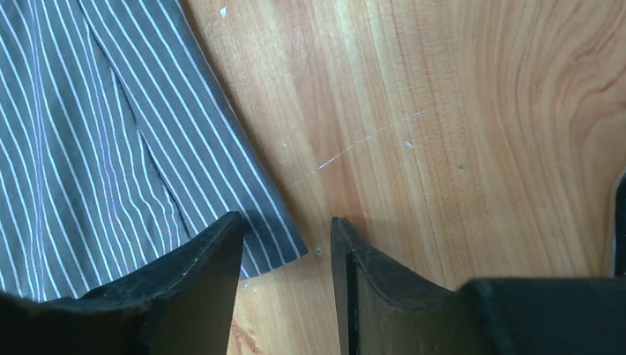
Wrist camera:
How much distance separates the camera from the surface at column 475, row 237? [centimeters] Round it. 14 centimeters
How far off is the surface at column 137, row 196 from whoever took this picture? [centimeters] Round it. 17 centimeters
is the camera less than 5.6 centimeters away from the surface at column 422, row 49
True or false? False
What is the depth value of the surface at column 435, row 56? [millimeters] 131 millimeters
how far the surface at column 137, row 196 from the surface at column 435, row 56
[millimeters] 137 millimeters
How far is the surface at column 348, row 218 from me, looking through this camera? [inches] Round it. 6 inches
